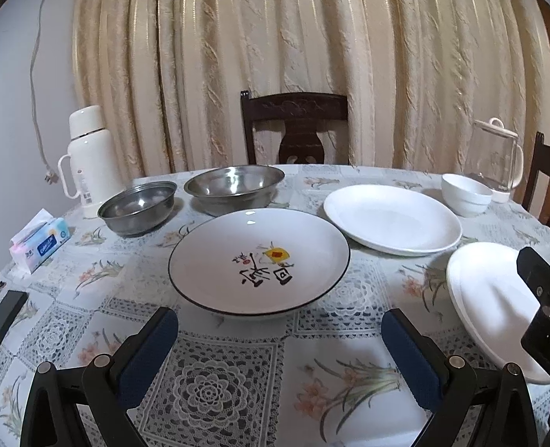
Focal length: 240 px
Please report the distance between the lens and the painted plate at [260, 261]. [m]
About 0.259 m
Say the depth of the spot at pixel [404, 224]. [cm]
About 32.9 cm
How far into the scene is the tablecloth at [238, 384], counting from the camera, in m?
About 0.141 m
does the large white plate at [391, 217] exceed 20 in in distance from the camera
Nope
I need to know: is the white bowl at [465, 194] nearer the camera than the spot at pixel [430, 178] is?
Yep
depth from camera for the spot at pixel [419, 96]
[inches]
About 24.6 in
